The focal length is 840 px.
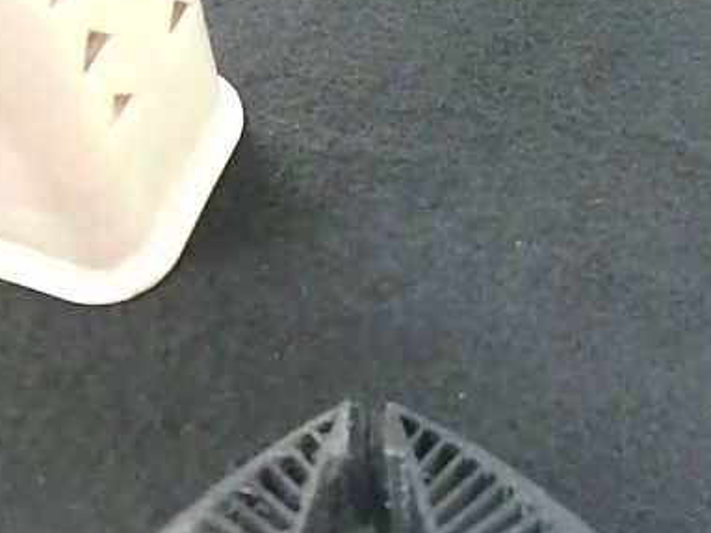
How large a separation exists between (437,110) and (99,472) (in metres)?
0.12

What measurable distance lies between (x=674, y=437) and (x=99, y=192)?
125 mm

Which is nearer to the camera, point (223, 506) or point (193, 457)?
point (223, 506)

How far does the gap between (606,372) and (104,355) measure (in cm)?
10.7

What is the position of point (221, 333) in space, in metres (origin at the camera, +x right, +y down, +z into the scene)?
(-0.029, 0.014, 0.184)

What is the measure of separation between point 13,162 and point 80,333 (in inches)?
1.78

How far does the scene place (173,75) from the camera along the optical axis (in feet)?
0.59

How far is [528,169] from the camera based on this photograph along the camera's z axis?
0.20 metres

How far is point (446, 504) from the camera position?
105 mm

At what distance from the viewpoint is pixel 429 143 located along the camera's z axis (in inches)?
8.15

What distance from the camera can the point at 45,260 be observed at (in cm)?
18.7

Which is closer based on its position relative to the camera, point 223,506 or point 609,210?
point 223,506

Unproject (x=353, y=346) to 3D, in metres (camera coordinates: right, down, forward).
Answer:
(0.000, 0.017, 0.182)

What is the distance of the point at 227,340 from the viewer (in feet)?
0.60

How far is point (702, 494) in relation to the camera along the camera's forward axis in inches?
6.47

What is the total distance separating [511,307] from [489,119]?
0.05 metres

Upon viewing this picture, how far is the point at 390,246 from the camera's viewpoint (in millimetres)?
194

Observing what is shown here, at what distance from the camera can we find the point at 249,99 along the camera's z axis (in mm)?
214

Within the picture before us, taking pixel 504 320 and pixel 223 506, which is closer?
pixel 223 506

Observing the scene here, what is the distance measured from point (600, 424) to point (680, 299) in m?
0.04

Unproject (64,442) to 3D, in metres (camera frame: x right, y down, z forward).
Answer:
(-0.058, 0.035, 0.174)
